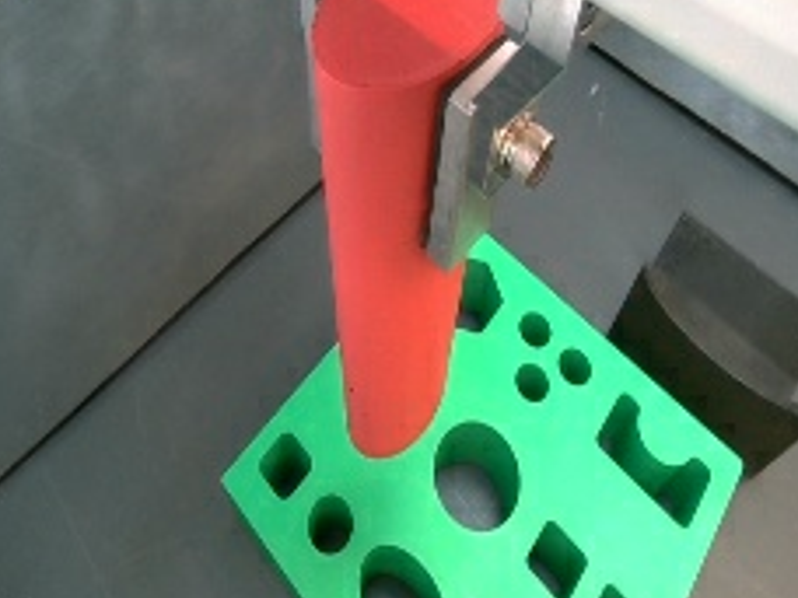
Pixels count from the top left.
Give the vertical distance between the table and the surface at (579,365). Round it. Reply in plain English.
Its height is 0.04 m.
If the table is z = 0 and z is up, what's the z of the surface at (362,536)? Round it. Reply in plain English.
It's 0.05 m up.
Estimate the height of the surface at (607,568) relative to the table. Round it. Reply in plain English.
It's 0.05 m up.
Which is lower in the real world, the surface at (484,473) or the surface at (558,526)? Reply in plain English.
It's the surface at (484,473).
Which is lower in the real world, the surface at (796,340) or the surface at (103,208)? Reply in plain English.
It's the surface at (796,340).
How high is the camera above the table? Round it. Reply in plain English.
The camera is at 0.37 m.
